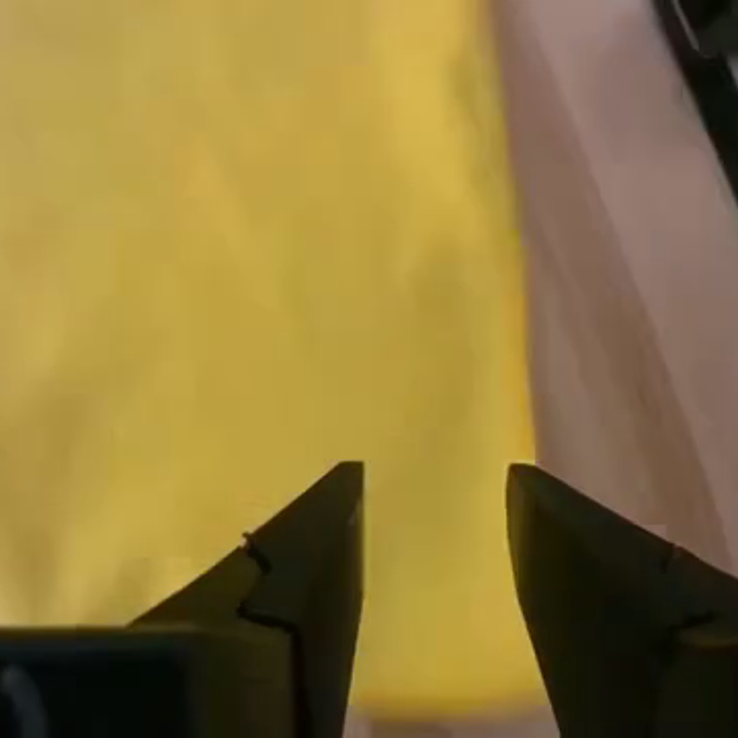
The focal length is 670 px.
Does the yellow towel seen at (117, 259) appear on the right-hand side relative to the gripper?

nope

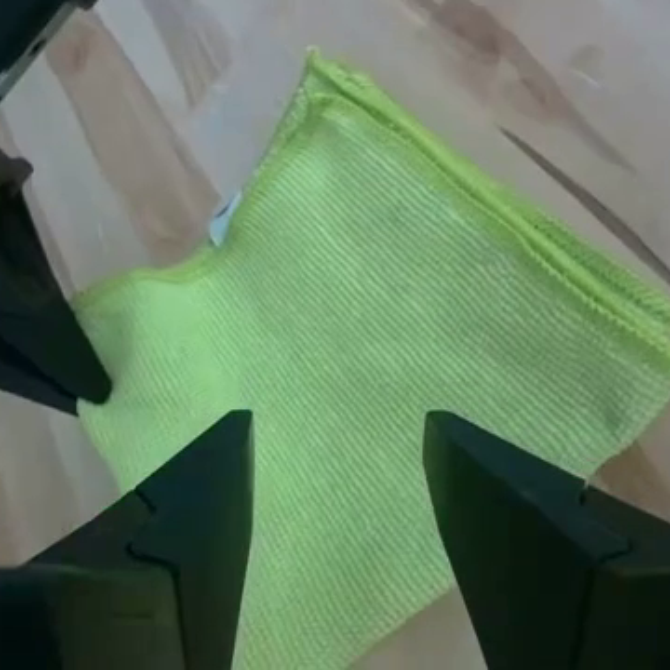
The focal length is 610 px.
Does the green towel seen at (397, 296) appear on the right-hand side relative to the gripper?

yep

